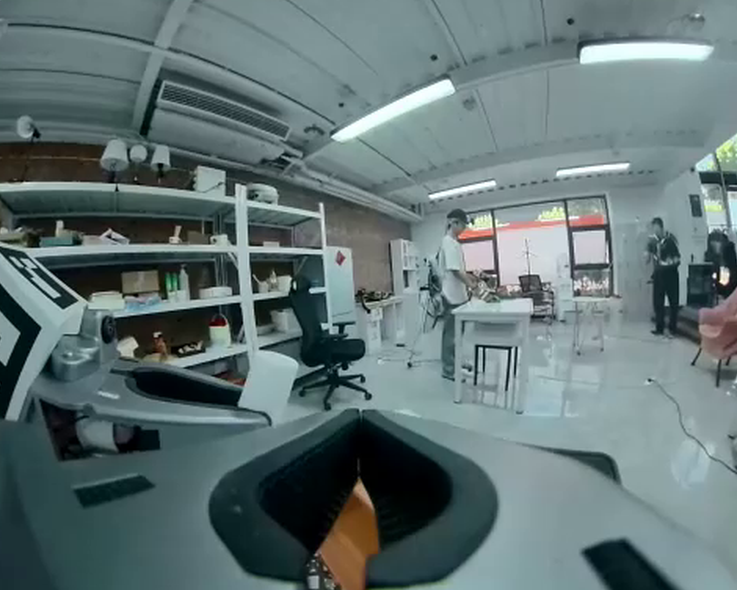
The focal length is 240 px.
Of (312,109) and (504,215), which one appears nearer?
(312,109)

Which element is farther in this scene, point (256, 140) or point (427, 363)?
point (427, 363)

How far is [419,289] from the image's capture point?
5.691 m

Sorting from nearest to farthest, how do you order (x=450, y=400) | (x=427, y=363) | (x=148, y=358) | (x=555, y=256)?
(x=148, y=358) < (x=450, y=400) < (x=427, y=363) < (x=555, y=256)

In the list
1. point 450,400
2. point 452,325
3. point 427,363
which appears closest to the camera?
point 450,400

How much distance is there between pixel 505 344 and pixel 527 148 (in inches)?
119.73

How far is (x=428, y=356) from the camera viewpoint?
3.082 meters

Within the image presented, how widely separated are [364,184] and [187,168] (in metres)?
3.049

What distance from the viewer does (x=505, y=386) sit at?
1.964 m

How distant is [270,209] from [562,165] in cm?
467.6

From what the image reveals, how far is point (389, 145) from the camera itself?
9.669 feet

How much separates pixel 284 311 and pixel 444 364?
69.05 inches

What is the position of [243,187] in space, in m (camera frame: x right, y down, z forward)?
(-1.107, -0.962, 1.854)

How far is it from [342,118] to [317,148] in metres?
0.507

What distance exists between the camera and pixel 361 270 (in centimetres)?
439.0

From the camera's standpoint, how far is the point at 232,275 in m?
2.364

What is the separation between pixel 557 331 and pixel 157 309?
510.3 cm

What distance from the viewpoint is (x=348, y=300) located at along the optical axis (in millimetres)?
3089

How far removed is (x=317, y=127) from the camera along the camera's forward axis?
191.8 cm

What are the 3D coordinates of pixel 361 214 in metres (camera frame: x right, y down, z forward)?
(-0.131, -1.552, 4.402)

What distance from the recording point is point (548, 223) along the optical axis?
13.400ft

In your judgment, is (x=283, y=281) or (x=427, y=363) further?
(x=427, y=363)

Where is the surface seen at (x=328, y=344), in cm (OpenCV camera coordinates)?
(-36.8, 45.7, 213.9)
